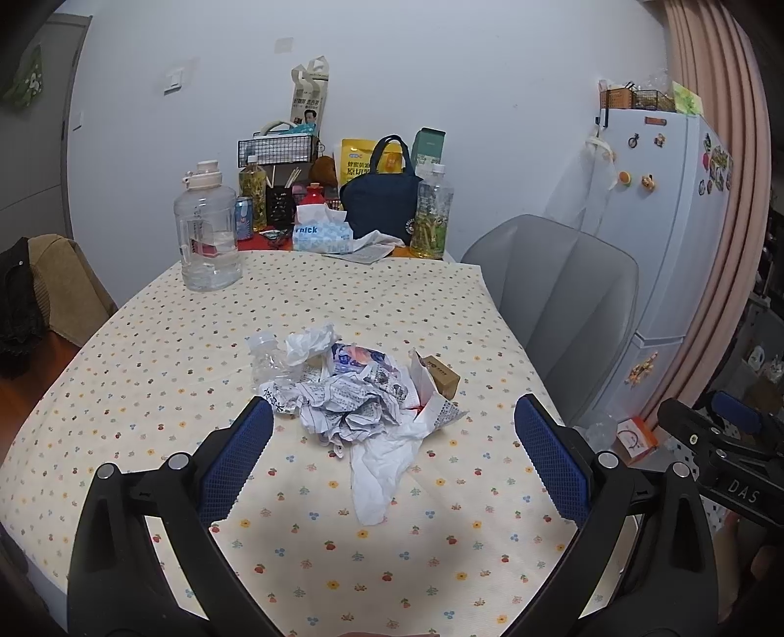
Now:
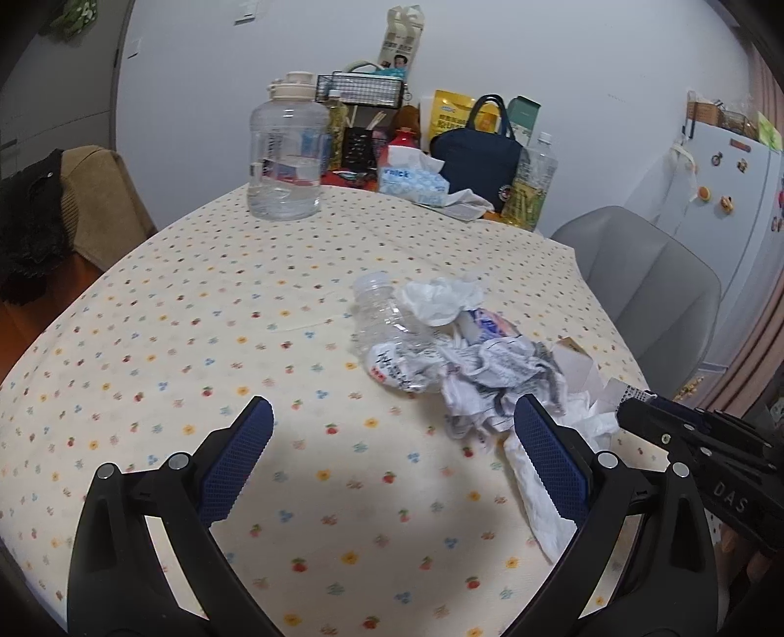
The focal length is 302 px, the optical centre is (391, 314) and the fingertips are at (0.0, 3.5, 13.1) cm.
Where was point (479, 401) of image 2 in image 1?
[327, 422]
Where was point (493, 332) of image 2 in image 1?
[346, 364]
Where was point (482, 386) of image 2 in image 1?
[330, 411]
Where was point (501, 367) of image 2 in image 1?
[341, 397]
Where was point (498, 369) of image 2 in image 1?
[339, 398]
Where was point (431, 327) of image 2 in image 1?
[295, 366]
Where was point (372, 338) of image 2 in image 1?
[263, 379]
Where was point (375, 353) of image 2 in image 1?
[262, 389]
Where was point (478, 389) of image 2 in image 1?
[327, 413]
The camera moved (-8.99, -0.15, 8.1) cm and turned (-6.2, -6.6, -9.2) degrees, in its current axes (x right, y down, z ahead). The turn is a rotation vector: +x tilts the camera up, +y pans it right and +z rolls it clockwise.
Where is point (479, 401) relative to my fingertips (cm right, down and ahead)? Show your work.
Same point in image 1: (327, 422)
Lens distortion: too large to triangulate
Depth ~ 15.1 cm
Right of the camera ~ 4.7 cm
Down from the camera ~ 4.7 cm
Offset = (right, down, depth) - fingertips = (4.7, 4.7, 15.1) - (0.0, 3.5, 13.1) = (4.7, 1.2, 2.0) cm
Between the fingers? no
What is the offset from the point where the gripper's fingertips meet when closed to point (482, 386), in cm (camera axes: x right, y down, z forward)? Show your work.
Same point in image 1: (330, 411)
Lens distortion: too large to triangulate
Depth ~ 15.6 cm
Right of the camera ~ 5.0 cm
Down from the camera ~ 4.0 cm
Offset = (right, down, depth) - fingertips = (5.0, 4.0, 15.6) - (0.0, 3.5, 13.1) = (5.0, 0.5, 2.5) cm
Between the fingers? no
